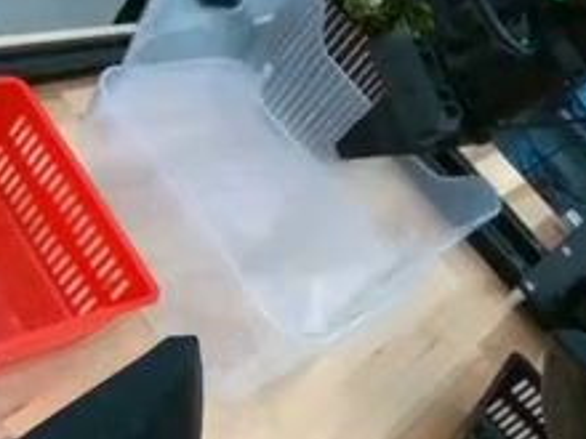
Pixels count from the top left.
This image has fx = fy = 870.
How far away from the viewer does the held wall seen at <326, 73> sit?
66.1 centimeters

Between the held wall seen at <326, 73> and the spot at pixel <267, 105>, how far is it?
5.9 centimeters

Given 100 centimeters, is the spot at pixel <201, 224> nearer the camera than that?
yes

